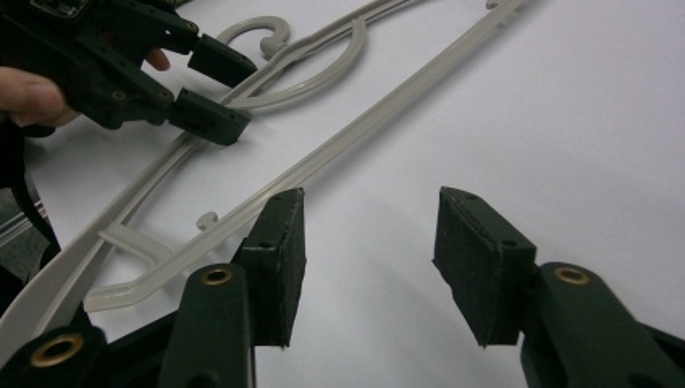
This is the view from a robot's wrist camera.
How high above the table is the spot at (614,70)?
about 0 cm

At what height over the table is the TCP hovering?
about 5 cm

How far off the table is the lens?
about 14 cm

